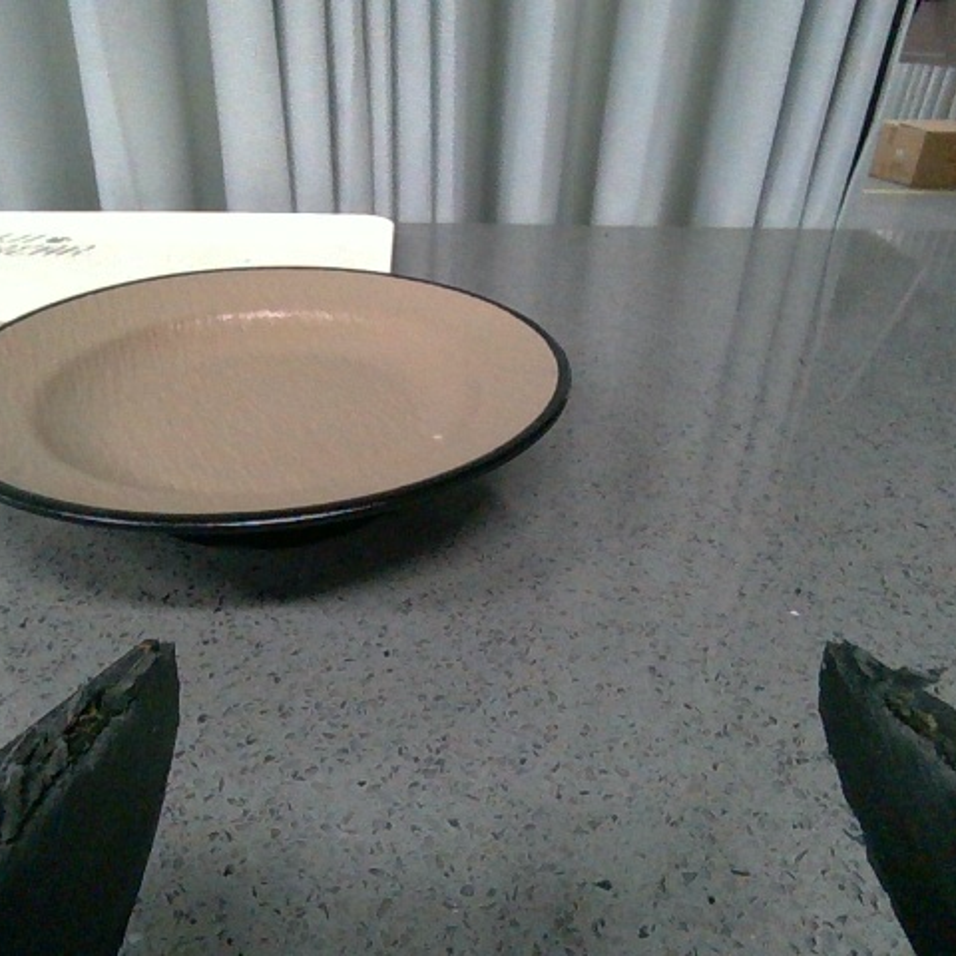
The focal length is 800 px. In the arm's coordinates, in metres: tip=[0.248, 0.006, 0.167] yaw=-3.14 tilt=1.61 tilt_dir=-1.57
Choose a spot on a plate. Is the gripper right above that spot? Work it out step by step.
Plate: at (230, 403)
Spot straight below the gripper: below the picture
Gap right in the picture ≈ -0.086 m
Gap up in the picture ≈ 0.226 m
Picture right, in the arm's axes = (cos(yaw), sin(yaw)) = (cos(-3.14), sin(-3.14)) = (-1.000, -0.002)
Picture up, in the arm's axes = (-sin(yaw), cos(yaw)) = (0.002, -1.000)
Move = gap right × picture right + gap up × picture up = -0.086 × (-1.000, -0.002) + 0.226 × (0.002, -1.000) = (0.086, -0.226) m
Target = tip + move = (0.248, 0.006) + (0.086, -0.226) = (0.334, -0.220) m
Distance to move = √(0.086² + (-0.226)²) = 0.242 m
Lined up (within 0.02 m)? 0.242 ≥ 0.02, so no
